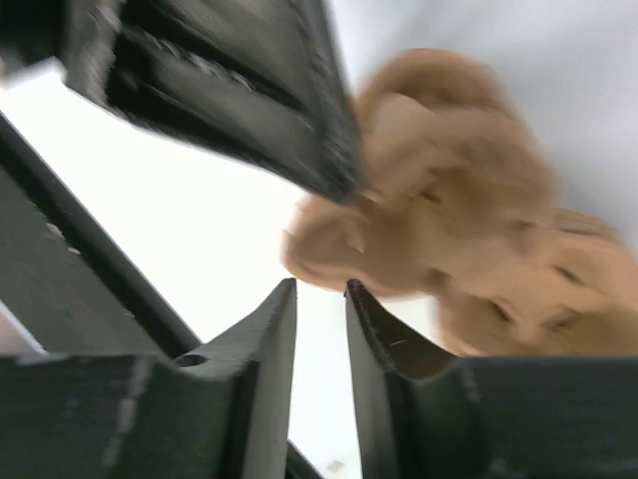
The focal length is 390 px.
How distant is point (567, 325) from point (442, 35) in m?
0.184

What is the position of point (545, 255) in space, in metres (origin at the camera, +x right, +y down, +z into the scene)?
(0.105, 0.007, 0.182)

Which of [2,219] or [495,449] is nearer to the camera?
[495,449]

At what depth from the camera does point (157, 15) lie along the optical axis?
0.324 feet

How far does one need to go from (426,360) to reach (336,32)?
0.243m

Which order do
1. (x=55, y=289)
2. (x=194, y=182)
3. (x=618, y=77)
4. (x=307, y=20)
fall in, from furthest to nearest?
1. (x=55, y=289)
2. (x=194, y=182)
3. (x=618, y=77)
4. (x=307, y=20)

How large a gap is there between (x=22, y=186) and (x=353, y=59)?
322 millimetres

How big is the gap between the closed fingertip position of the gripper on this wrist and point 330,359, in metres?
0.192

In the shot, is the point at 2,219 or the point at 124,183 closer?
the point at 124,183

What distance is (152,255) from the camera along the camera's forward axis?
34.1 centimetres

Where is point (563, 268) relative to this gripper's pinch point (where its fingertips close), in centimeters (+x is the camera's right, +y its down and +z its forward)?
(11.6, -0.4, 3.6)

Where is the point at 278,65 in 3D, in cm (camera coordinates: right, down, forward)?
(-1.2, -4.8, 10.4)

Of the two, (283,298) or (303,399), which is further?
(303,399)

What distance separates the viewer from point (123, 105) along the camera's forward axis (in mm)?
105

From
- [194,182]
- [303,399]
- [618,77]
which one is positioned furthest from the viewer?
[303,399]

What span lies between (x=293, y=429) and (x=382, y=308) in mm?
290

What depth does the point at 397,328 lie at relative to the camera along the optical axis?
0.095m

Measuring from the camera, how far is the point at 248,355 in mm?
78

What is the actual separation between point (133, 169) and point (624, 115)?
0.350 meters

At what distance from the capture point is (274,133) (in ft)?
0.384

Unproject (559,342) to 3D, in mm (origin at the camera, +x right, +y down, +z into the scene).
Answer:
(125, 53, 204)

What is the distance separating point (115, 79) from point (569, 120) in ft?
0.808

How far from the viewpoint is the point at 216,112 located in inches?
4.54

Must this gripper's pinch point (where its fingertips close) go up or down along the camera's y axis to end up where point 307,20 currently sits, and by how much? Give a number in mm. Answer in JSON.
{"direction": "up", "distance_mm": 71}

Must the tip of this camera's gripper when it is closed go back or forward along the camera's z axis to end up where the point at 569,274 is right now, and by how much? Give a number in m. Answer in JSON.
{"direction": "forward", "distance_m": 0.037}

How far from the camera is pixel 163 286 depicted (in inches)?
13.66

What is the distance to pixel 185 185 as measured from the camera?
0.314 metres
